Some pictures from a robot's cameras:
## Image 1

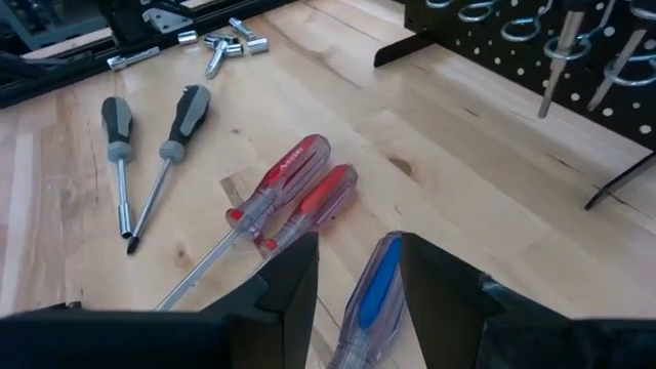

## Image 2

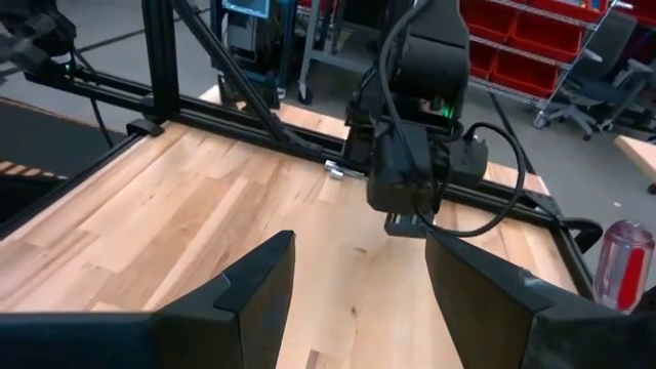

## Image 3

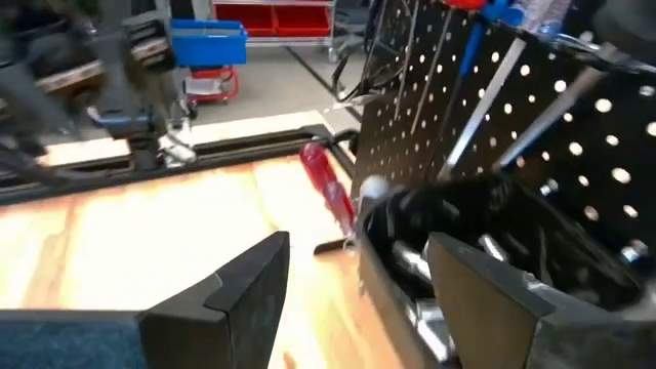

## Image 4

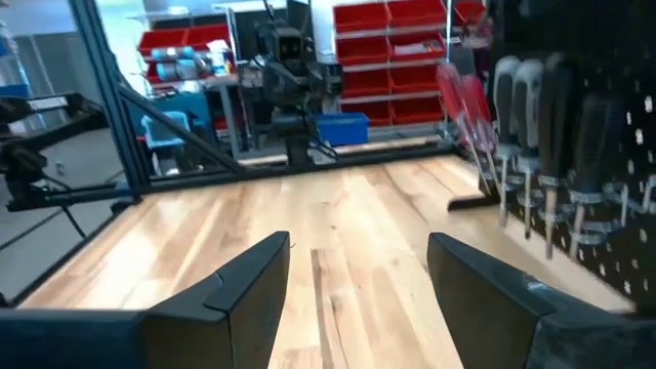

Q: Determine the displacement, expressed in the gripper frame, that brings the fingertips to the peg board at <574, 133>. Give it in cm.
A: right 18.4 cm, up 0.3 cm, forward 16.4 cm
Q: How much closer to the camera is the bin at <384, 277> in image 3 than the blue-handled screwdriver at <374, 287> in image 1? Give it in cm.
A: 2.9 cm
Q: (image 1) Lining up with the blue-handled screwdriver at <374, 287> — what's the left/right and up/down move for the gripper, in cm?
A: right 1.5 cm, down 6.2 cm
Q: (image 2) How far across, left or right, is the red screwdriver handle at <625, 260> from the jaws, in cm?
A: right 20.0 cm
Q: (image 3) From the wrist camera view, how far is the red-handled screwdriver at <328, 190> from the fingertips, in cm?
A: 20.5 cm
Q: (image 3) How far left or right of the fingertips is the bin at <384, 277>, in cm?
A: right 1.6 cm
